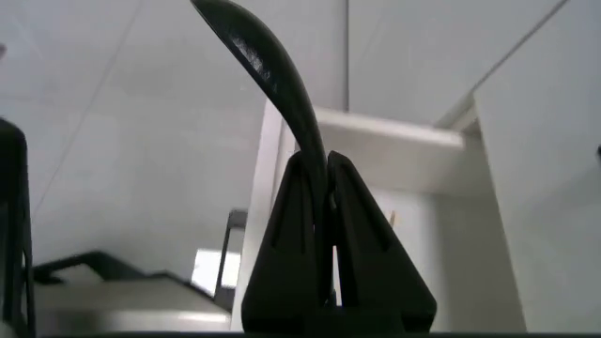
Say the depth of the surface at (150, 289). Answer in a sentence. The surface at (150, 289) sits about 51.5 cm away.
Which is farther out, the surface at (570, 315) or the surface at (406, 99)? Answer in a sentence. The surface at (406, 99) is further away.
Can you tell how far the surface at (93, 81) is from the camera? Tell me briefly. 90.9 cm or so.
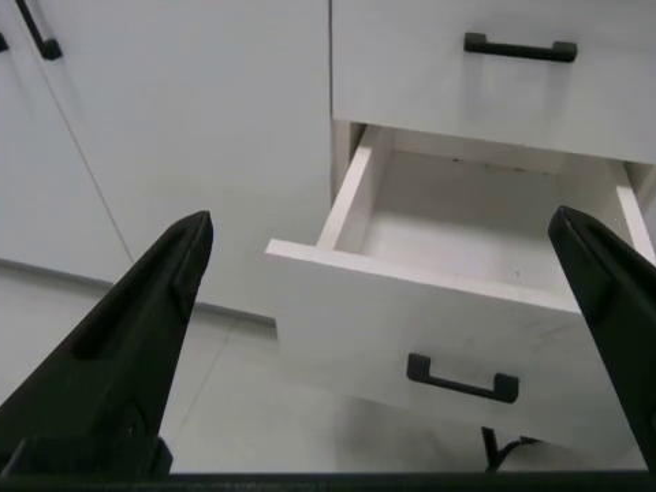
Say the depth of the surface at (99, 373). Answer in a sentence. The surface at (99, 373) sits about 7.8 cm away.
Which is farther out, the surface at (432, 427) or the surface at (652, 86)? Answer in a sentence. The surface at (432, 427) is further away.
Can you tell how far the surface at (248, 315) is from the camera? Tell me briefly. 91.0 cm or so.
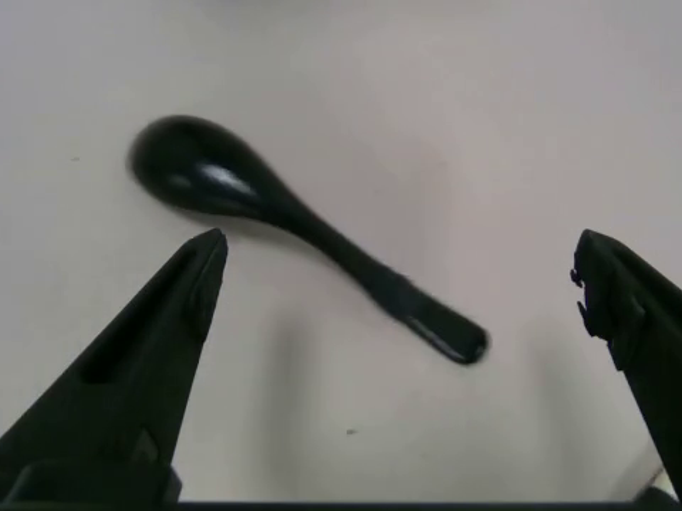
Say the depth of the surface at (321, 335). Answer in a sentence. The surface at (321, 335) sits about 20.1 cm away.
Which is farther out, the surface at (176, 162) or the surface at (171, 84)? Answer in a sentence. The surface at (171, 84) is further away.
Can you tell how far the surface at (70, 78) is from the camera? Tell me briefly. 21.7 cm or so.
